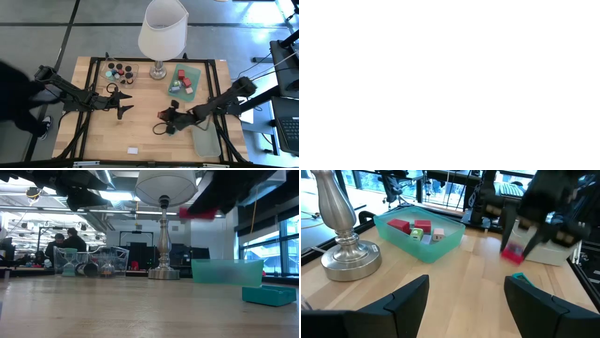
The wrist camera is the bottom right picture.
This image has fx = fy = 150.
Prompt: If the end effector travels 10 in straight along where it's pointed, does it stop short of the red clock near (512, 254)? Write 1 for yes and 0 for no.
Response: 0

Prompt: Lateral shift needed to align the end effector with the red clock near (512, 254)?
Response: Right 8.9 cm

